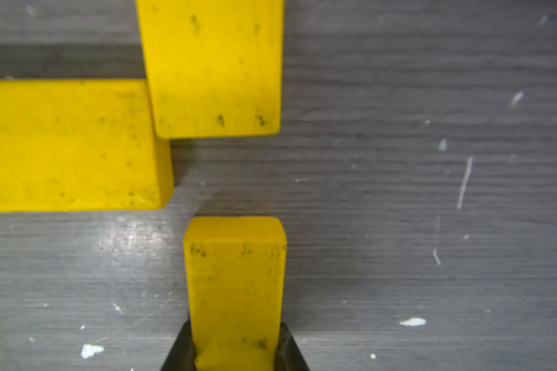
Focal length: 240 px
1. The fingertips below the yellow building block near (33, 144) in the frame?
Yes.
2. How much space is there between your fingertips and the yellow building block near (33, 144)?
0.090m.
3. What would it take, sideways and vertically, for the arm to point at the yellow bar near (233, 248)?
0.004m to the left / 0.047m up.
